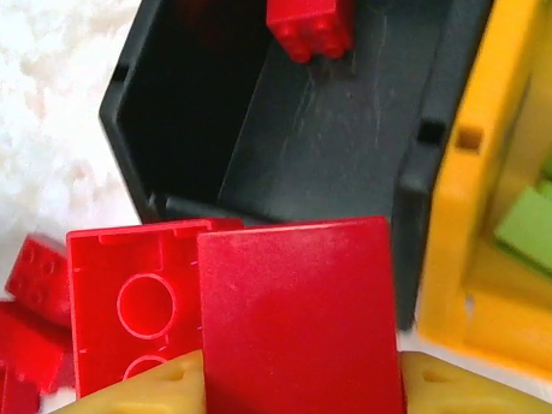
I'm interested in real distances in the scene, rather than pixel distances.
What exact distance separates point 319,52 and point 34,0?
22.4cm

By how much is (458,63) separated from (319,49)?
0.344ft

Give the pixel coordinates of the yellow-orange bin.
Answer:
(485, 220)

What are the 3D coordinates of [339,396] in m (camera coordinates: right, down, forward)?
(0.009, 0.028, 0.069)

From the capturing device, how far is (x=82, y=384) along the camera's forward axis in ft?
0.314

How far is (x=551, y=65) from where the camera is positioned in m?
0.180

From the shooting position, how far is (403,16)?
0.700ft

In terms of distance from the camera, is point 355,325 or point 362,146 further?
point 362,146

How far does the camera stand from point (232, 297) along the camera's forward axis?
0.074 metres

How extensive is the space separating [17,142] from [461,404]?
1.015ft

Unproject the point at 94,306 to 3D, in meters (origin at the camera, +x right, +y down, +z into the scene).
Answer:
(-0.037, 0.020, 0.097)

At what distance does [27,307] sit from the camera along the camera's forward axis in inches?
9.68

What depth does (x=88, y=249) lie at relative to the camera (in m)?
0.098

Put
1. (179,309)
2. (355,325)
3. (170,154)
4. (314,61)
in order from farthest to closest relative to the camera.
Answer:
1. (314,61)
2. (170,154)
3. (179,309)
4. (355,325)

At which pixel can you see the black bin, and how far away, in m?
(455, 88), 0.121 m

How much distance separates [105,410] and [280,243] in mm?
35

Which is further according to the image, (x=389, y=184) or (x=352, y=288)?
(x=389, y=184)

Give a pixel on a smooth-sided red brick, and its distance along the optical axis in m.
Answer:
(298, 341), 0.071 m

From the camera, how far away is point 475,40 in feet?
0.401

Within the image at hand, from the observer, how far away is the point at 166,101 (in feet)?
0.610
